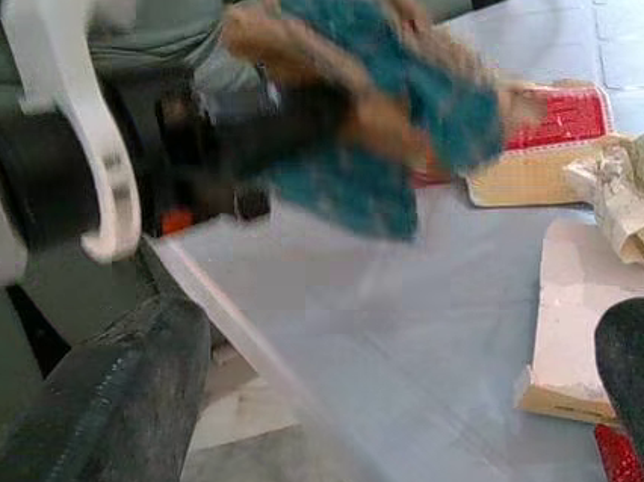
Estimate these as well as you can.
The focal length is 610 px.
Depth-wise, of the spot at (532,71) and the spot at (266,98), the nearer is the spot at (266,98).
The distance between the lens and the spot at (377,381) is 234 millimetres.
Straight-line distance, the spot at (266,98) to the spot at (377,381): 114 millimetres.
